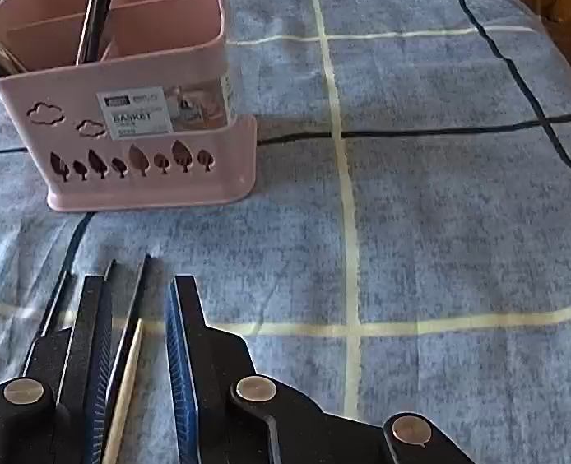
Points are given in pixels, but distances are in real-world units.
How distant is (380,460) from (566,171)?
0.297 meters

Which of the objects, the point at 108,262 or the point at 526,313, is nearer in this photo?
the point at 526,313

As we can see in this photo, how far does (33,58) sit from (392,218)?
249mm

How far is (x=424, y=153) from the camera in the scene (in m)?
0.334

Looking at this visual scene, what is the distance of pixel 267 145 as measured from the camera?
0.356 m

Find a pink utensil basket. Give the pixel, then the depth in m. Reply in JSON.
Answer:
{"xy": [138, 108], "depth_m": 0.272}

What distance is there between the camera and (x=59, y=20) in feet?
0.892

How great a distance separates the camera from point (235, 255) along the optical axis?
29.1cm

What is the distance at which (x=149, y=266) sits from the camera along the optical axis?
0.945ft

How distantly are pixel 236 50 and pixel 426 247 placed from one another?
0.278m

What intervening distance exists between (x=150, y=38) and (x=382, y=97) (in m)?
0.181

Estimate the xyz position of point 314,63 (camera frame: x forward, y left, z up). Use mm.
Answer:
(427, -30, 144)

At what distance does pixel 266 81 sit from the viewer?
1.331 feet

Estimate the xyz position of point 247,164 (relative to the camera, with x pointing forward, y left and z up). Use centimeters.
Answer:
(32.6, 2.5, 4.3)

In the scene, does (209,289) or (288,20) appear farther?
(288,20)

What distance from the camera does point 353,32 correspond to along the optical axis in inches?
18.14

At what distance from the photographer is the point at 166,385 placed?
0.776ft

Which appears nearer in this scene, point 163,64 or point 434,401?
point 434,401
